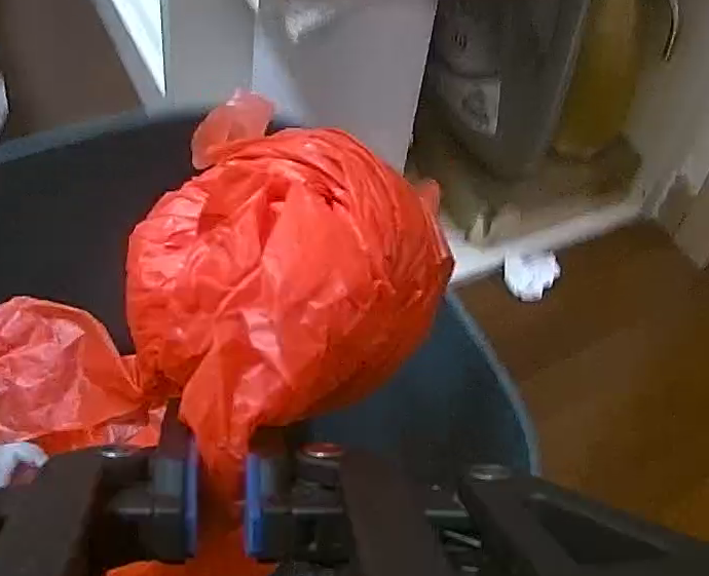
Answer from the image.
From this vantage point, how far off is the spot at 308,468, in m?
0.104 m
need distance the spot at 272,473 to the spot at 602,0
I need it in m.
0.739 m
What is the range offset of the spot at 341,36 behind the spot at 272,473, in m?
0.544 m
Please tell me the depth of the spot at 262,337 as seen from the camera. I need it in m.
0.125 m
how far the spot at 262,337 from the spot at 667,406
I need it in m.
0.754 m
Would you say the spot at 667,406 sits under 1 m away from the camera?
yes
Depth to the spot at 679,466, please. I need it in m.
0.736 m
